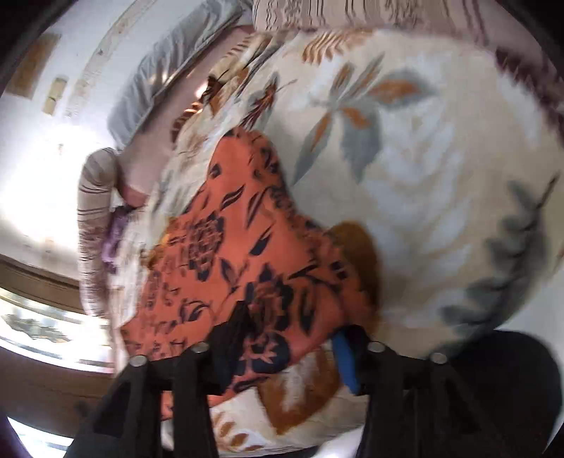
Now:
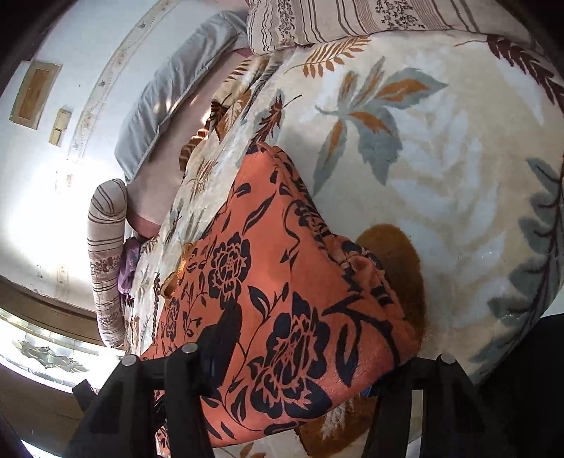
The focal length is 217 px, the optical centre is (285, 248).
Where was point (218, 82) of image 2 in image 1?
[217, 56]
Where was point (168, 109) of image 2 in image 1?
[164, 81]
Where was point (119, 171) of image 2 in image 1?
[110, 141]
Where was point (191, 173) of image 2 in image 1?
[182, 146]
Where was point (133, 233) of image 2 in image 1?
[121, 202]
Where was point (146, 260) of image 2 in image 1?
[133, 229]
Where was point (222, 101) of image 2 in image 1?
[219, 76]
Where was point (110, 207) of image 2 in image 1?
[100, 177]
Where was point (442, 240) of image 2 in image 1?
[405, 245]
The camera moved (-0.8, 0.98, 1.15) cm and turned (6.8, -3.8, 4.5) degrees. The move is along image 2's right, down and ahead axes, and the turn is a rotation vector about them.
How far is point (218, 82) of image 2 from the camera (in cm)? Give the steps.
Match in image 1: (217, 56)
Lens distortion: too large to triangulate
Estimated depth ≈ 48.1 cm
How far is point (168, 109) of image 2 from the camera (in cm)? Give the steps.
Match in image 1: (164, 81)
Lens distortion: too large to triangulate
Estimated depth ≈ 45.5 cm
